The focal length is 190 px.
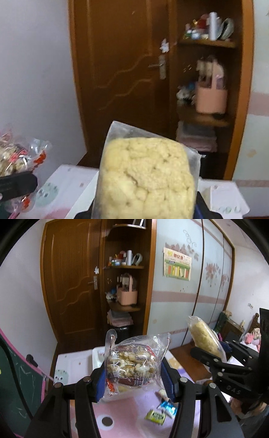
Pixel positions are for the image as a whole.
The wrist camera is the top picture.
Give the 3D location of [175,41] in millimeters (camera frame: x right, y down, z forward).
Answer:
(304, -536, 1350)

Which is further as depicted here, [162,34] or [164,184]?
[162,34]

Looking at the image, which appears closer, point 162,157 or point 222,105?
point 162,157

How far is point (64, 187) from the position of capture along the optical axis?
563mm

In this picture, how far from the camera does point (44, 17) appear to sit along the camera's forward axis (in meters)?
1.178

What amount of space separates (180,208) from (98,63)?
1.612 m

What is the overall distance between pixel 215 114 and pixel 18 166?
103.1 centimetres

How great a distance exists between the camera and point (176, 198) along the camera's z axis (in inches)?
3.32

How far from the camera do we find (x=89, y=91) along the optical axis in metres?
1.695

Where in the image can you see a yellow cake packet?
(144, 202)

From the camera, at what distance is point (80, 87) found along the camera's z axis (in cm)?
170.2

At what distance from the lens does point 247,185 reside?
2.995ft

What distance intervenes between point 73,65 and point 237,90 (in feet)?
4.512

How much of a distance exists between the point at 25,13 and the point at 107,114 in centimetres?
116.3

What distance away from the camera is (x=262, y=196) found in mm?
907

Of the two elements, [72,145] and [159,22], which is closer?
[159,22]

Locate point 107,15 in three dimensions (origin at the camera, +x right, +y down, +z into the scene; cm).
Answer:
(-23.9, -81.4, 143.0)

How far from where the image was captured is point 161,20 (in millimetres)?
1343
